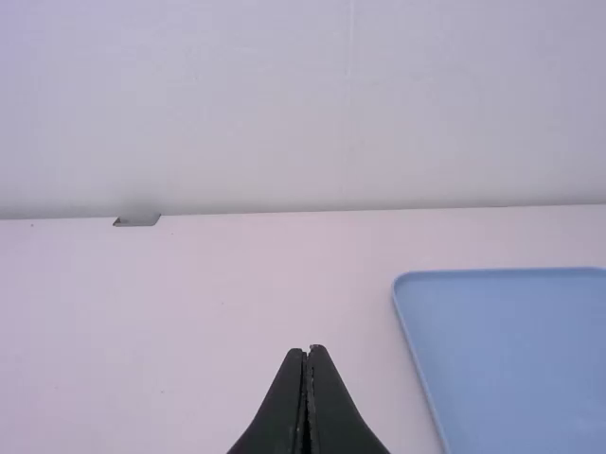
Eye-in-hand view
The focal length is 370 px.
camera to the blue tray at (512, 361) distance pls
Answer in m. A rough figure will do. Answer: 0.32 meters.
